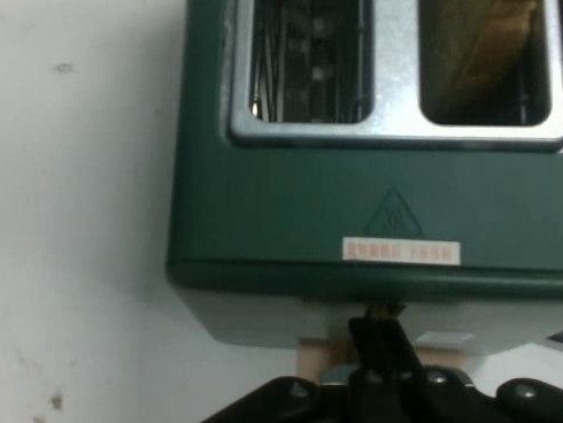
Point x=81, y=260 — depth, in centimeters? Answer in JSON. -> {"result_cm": 36.1}
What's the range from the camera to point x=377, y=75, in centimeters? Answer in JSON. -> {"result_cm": 20.6}
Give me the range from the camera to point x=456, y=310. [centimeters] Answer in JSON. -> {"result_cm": 20.6}
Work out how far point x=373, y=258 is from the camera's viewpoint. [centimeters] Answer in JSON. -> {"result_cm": 19.1}
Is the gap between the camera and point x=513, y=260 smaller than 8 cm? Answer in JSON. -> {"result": false}
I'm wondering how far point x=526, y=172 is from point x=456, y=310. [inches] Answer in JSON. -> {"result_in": 1.7}
